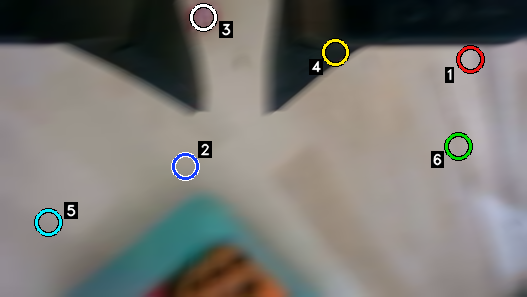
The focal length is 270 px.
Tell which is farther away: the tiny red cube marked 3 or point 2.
Point 2
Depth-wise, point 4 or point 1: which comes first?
Point 4
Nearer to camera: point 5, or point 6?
Point 5
